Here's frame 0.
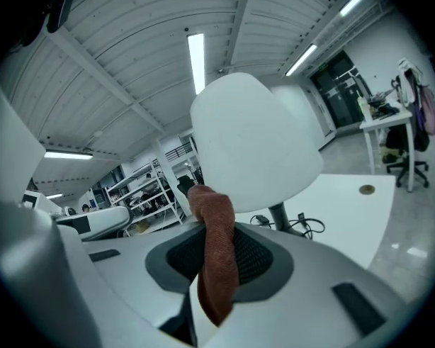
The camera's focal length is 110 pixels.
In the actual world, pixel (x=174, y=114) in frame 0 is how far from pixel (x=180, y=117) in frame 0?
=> 0.26 m.
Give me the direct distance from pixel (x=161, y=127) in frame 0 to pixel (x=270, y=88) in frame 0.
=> 3.37 m.
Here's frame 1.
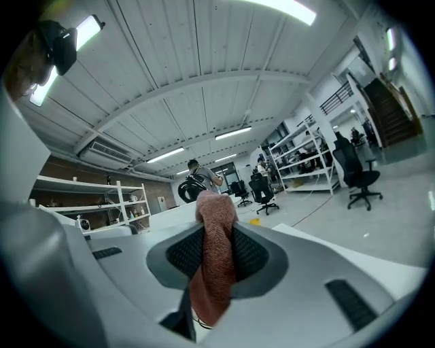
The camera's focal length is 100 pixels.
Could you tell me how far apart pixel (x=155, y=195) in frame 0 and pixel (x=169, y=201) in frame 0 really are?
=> 0.58 m.
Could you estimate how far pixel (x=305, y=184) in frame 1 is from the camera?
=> 2.79 m.
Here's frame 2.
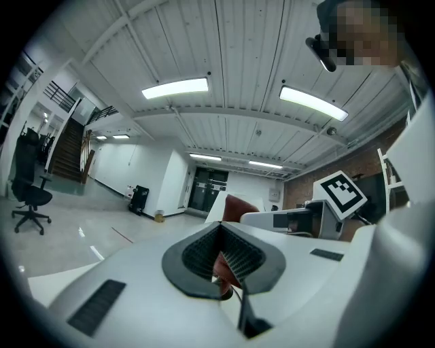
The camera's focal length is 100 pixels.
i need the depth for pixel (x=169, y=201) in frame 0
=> 2.68 m.
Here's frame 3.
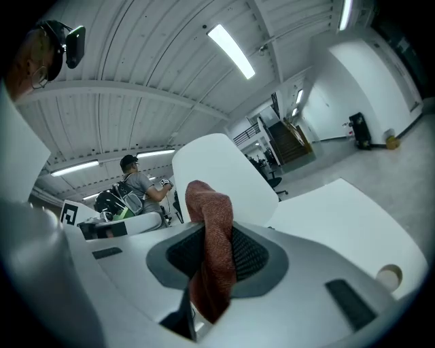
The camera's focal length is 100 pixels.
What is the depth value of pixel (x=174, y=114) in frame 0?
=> 2.80 m.
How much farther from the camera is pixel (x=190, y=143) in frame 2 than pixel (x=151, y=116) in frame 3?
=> 1.76 m.
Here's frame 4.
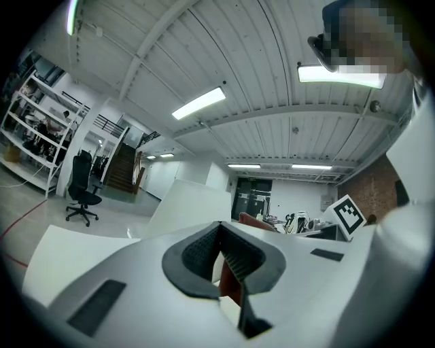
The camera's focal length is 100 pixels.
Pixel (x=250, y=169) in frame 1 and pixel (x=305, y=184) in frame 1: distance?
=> 2.62 m.
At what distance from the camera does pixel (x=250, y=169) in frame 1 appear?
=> 5.01 m.
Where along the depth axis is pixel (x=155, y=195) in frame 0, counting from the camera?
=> 2.89 m.
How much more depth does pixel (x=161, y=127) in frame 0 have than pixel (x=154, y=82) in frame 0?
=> 1.38 m.
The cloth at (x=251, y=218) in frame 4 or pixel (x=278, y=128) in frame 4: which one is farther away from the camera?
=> Pixel (x=278, y=128) in frame 4.
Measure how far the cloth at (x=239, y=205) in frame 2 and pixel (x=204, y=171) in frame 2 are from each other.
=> 5.23 m.
